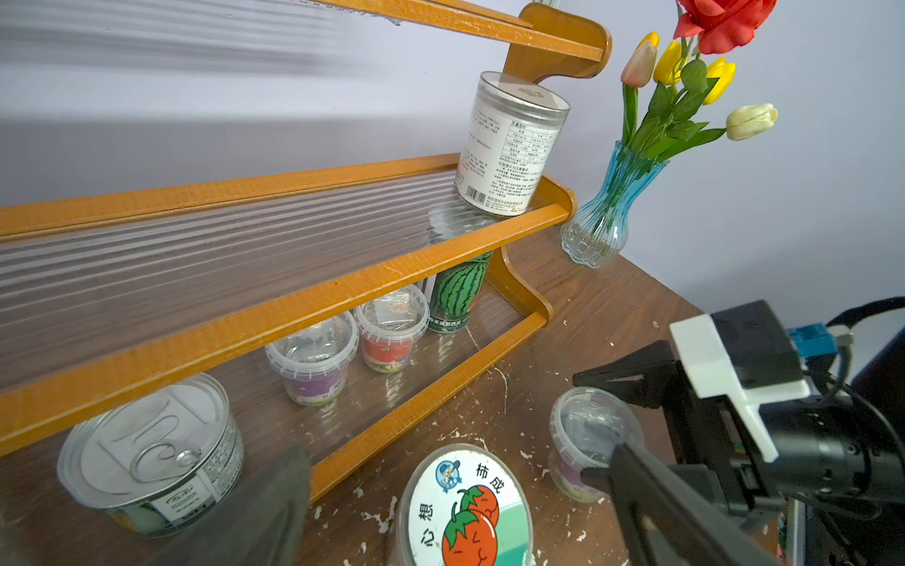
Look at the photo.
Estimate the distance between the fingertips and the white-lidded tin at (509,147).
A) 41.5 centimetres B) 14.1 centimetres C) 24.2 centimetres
C)
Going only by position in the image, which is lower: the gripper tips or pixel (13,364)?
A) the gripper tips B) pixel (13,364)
A)
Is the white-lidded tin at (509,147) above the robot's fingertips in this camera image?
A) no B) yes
B)
